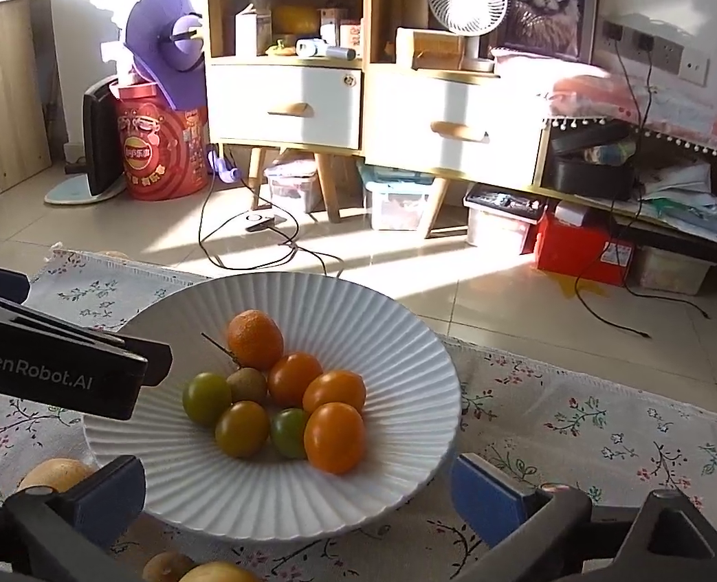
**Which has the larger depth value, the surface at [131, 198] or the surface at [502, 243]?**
The surface at [131, 198]

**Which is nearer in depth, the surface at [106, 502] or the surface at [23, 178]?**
The surface at [106, 502]

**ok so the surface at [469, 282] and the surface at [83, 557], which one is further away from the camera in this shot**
The surface at [469, 282]

